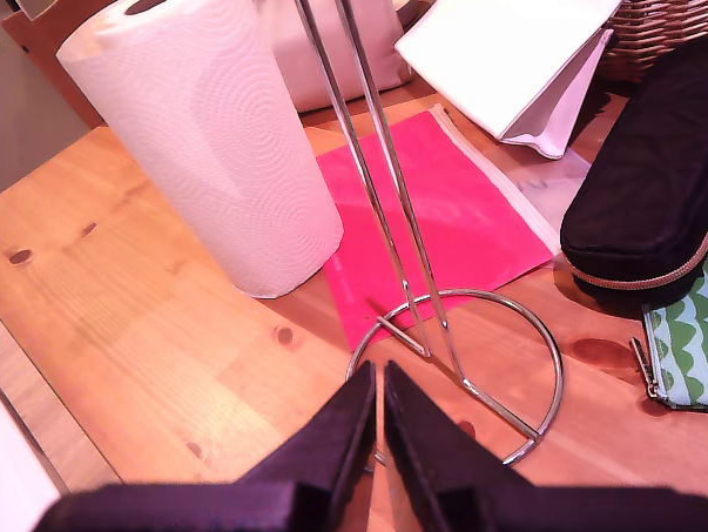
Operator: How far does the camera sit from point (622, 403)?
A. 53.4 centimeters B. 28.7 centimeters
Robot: B.
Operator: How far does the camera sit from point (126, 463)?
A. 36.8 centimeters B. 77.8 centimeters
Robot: A.
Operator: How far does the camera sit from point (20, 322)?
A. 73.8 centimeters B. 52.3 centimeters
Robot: B.
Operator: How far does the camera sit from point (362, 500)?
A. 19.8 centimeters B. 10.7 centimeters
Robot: B.
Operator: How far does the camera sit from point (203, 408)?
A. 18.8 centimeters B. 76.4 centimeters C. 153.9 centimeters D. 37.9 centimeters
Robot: D.
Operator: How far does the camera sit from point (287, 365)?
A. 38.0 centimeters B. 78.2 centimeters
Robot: A.
